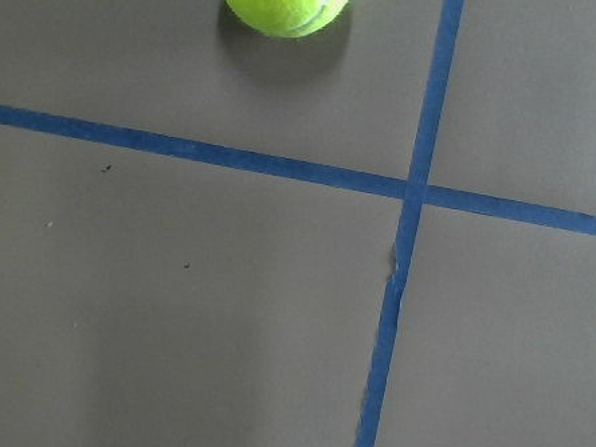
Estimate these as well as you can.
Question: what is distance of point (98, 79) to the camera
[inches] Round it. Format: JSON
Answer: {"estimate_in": 13}

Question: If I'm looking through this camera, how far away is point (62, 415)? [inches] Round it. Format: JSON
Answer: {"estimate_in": 13}

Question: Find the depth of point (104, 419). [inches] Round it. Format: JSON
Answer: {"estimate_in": 13}

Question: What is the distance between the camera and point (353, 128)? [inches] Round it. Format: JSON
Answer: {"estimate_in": 13}

